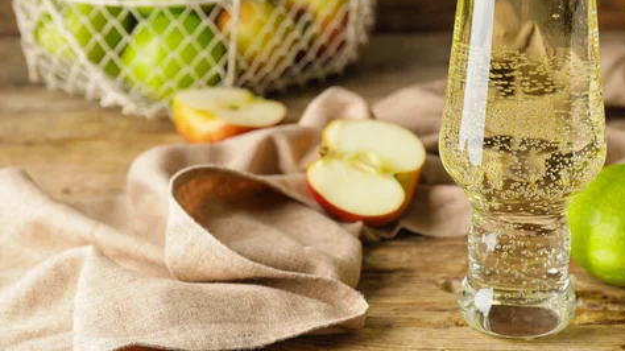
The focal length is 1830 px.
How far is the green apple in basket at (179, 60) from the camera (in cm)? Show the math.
Edges: (121, 55), (224, 55)
Actual span ≈ 6.7 cm
Span in the image = 224 − 121 = 103 px
Distance from the camera = focal length × actual span / span in the image = 1830 × 6.7 / 103 = 119.0 cm
